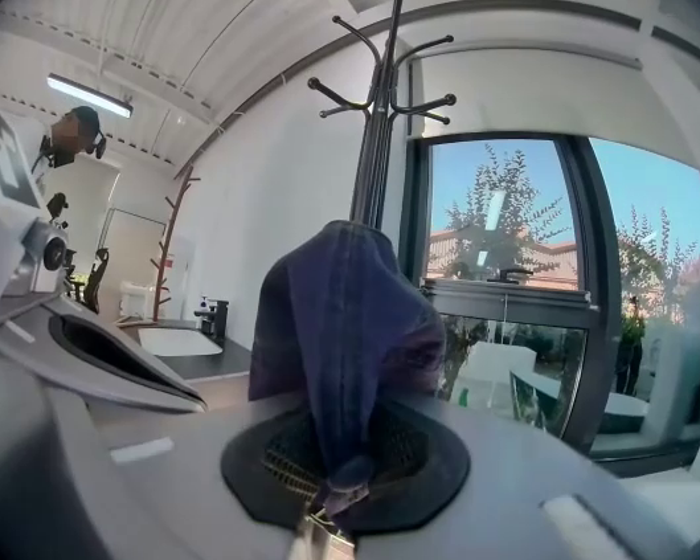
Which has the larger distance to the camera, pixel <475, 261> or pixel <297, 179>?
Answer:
pixel <297, 179>
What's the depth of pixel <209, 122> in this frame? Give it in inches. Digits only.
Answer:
65.8
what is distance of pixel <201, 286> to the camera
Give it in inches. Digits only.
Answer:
43.5
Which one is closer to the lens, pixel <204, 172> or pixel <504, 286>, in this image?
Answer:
pixel <504, 286>
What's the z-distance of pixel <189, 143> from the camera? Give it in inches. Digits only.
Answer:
75.8
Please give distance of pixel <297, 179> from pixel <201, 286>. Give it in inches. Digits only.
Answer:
35.9
